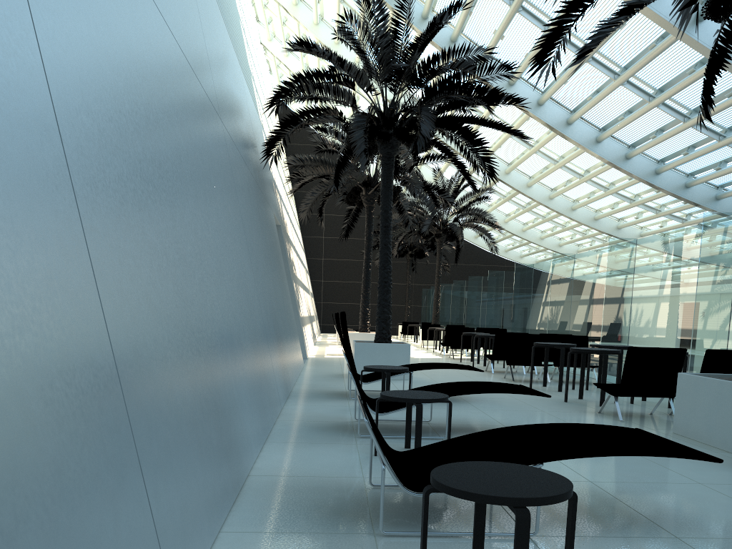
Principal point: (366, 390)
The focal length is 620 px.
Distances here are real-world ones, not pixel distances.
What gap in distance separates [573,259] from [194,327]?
39.6 ft

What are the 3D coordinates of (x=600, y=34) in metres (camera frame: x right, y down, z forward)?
(2.82, -4.27, 7.47)

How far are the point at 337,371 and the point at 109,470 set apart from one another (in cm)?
1051

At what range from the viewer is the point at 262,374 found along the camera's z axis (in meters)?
6.18

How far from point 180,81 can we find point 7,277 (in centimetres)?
376

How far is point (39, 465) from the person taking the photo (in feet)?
5.05

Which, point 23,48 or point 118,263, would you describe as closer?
point 23,48

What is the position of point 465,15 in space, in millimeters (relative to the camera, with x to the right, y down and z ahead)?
(2424, -9117, 15147)

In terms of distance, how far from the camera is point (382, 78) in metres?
10.5

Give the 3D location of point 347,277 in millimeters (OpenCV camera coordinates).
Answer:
(-1045, -6508, 35741)

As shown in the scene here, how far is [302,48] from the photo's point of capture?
9427mm

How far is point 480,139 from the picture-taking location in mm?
10865

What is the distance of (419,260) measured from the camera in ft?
118

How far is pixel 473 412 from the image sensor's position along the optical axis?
24.9 feet

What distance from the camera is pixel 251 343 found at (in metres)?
5.83

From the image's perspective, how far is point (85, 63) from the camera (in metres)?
2.50

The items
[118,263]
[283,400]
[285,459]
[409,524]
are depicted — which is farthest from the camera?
[283,400]

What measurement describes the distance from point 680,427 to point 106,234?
6.02 metres

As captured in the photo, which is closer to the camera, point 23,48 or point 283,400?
point 23,48

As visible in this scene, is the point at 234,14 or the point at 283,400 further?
the point at 234,14

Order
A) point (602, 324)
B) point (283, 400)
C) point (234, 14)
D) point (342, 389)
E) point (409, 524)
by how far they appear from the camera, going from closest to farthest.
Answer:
point (409, 524), point (283, 400), point (342, 389), point (602, 324), point (234, 14)

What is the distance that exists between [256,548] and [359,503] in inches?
36.3

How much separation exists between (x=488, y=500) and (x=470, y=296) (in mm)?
20774
